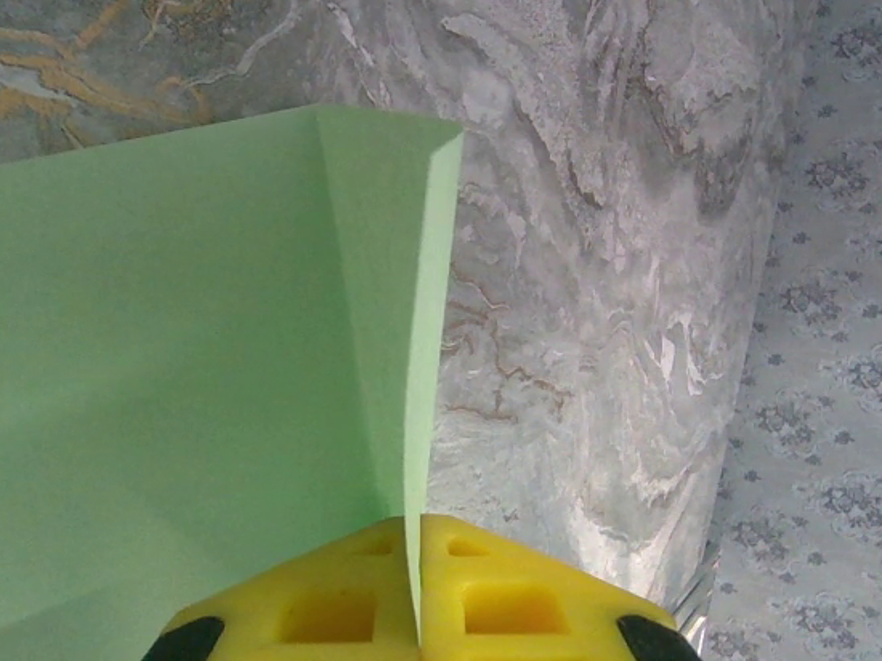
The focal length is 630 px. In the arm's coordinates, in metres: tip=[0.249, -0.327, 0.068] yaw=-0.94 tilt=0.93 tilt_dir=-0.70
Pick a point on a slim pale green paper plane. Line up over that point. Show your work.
Slim pale green paper plane: pixel (162, 345)
Spot straight below the gripper: (221, 459)
Offset right in the picture ≈ -0.009 m
Offset up in the picture ≈ 0.025 m
Picture right, in the arm's axes = (cos(yaw), sin(yaw)) = (cos(-0.94), sin(-0.94)) = (0.590, -0.808)
Picture up, in the arm's axes = (-sin(yaw), cos(yaw)) = (0.808, 0.590)
Move = offset right * picture right + offset up * picture up = -0.009 * (0.590, -0.808) + 0.025 * (0.808, 0.590) = (0.015, 0.022) m
Target = tip + move = (0.249, -0.327) + (0.015, 0.022) = (0.264, -0.305) m
Distance to move = sqrt(0.015^2 + 0.022^2) = 0.027 m
Already lined up (within 0.02 m)? 0.027 >= 0.02, so no
